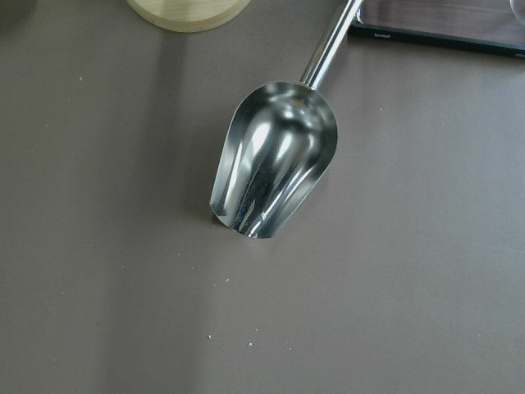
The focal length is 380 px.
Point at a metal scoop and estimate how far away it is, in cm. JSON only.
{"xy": [281, 139], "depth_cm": 35.3}
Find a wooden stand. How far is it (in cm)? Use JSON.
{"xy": [177, 16], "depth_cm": 37.3}
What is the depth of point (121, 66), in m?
0.380
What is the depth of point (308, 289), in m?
0.367
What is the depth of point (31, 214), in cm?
36.7
